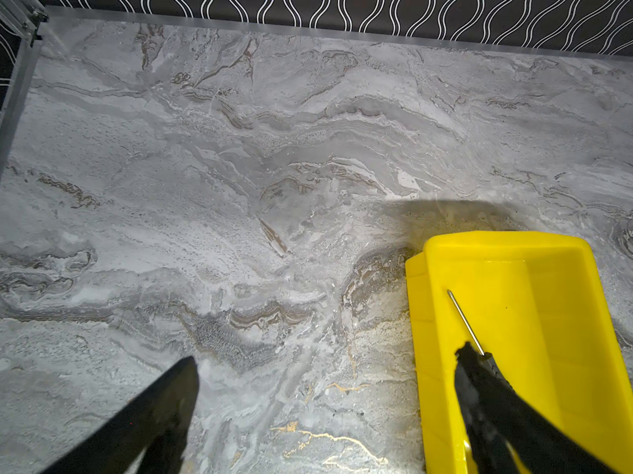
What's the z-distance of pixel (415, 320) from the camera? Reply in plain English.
Measured from the camera, pixel (415, 320) is 27.8 cm away.
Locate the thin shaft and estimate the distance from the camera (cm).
(465, 320), 29.5 cm
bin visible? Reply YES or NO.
YES
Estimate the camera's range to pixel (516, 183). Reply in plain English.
The camera sees pixel (516, 183) at a depth of 34.9 cm.
